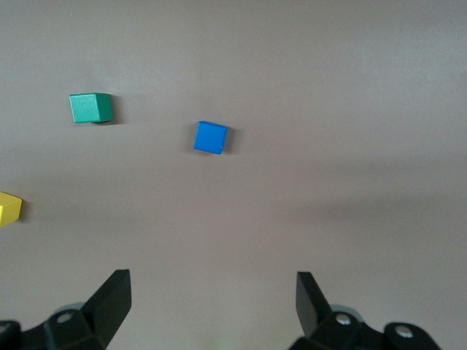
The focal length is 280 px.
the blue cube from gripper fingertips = 35.7cm.
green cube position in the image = (90, 108)
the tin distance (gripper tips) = Not in frame.
